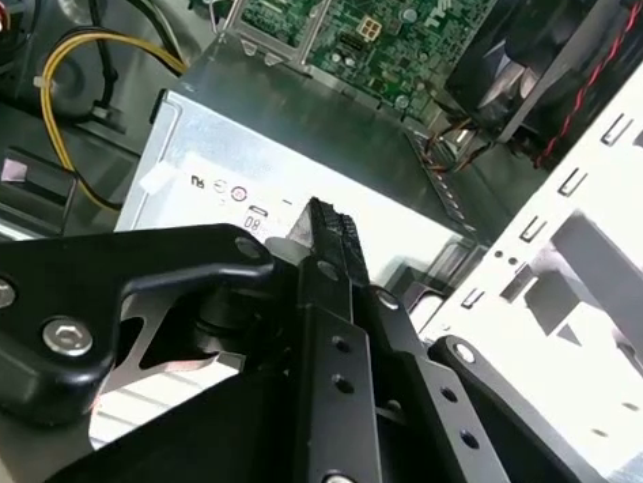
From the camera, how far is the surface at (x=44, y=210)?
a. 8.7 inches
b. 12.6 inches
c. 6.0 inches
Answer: a. 8.7 inches
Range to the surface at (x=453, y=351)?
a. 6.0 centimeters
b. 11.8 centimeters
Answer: b. 11.8 centimeters
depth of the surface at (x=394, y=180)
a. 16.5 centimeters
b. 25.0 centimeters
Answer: b. 25.0 centimeters
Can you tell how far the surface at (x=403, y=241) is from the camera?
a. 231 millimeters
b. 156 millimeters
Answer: a. 231 millimeters
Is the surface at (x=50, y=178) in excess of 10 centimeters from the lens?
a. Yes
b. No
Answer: a. Yes
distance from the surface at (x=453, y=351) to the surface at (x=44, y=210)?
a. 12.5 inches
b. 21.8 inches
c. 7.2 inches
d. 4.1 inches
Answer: c. 7.2 inches
